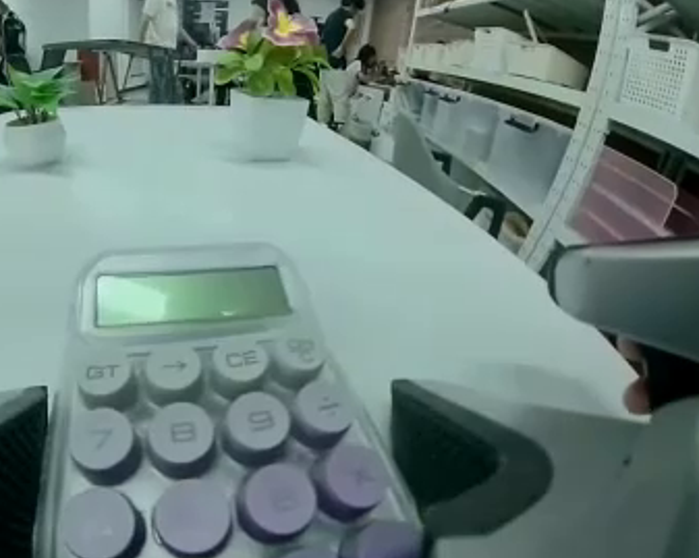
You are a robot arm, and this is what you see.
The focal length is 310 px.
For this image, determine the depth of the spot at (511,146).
1307 millimeters
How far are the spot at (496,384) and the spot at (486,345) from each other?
25 millimeters
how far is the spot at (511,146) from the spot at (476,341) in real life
1417 millimeters
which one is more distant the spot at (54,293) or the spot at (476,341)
the spot at (476,341)
